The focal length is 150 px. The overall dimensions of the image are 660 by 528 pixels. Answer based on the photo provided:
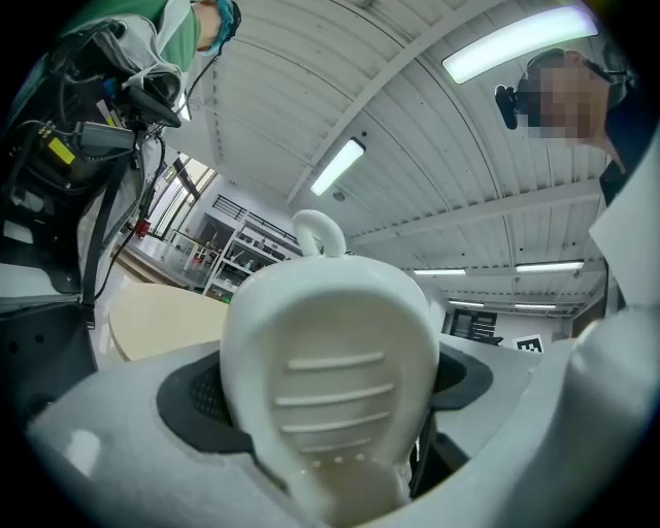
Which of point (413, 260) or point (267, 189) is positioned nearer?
point (267, 189)

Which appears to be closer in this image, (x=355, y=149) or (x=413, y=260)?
(x=355, y=149)

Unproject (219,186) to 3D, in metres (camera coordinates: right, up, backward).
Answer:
(-4.224, 2.755, -4.785)

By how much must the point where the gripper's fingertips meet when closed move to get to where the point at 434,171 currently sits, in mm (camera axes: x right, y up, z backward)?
(1200, 1076, -1362)

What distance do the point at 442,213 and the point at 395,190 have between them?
2.600ft

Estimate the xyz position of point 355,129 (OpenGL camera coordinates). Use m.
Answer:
(0.263, 1.420, -1.395)

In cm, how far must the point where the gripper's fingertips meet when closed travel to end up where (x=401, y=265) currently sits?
462.9

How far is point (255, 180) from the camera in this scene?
2.943 meters

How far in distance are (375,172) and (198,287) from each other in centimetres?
356.2

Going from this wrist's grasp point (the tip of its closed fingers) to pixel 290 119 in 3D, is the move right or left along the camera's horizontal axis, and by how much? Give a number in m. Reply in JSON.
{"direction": "left", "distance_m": 0.508}

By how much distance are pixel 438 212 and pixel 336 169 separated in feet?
5.335

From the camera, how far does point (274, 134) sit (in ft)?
5.793

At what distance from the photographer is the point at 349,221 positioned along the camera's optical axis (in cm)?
329.0

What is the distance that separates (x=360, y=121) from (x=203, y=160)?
3297 millimetres

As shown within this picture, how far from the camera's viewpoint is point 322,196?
2800 mm

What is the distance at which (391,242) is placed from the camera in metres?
3.357

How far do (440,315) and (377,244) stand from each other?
3.386 meters

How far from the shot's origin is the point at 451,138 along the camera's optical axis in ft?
3.422

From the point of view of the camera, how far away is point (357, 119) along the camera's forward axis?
127.3cm

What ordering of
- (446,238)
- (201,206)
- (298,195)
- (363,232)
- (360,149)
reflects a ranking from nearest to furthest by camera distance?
(360,149) → (446,238) → (298,195) → (363,232) → (201,206)

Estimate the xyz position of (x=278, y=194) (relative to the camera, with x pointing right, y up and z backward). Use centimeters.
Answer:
(-115.6, 143.5, -319.3)

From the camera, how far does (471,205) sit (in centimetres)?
157.2

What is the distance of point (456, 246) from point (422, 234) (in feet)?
2.375

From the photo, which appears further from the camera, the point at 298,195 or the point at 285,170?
the point at 298,195

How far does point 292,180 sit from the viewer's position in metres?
2.662

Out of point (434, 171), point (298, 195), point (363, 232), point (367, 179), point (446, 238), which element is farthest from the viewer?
point (363, 232)
